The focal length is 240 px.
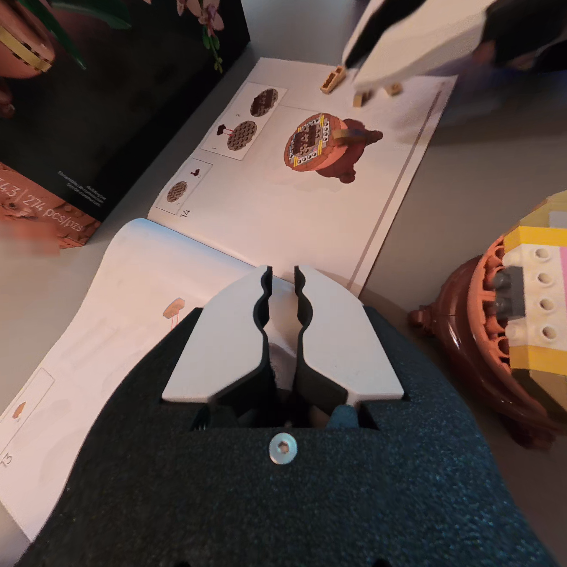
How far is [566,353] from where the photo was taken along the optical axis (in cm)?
6.4

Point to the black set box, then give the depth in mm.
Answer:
(107, 107), 172 mm

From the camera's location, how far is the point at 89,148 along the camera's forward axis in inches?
6.85

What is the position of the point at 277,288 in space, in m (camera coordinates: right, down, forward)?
(-0.004, 0.003, 0.152)

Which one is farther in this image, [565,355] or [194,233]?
[194,233]

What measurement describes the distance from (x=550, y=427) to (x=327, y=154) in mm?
190

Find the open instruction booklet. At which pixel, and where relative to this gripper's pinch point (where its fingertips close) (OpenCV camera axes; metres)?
(276, 214), offset (-0.005, -0.041, 0.029)

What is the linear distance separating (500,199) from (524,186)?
0.052 ft

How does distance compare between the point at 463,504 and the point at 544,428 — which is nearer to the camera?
the point at 463,504

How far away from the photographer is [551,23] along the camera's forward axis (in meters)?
0.097

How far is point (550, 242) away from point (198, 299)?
163mm

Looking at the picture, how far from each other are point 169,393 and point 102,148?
0.206m

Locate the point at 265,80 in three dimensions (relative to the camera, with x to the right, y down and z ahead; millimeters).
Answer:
(-17, -190, 223)

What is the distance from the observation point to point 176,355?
0.075m

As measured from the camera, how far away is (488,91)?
0.171 m

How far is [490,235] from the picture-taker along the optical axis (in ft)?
0.457

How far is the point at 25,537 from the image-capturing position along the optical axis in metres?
0.134

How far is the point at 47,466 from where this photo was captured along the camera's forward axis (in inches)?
5.71

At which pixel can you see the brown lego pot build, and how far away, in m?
(506,322), 0.077 m

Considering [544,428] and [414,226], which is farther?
[414,226]
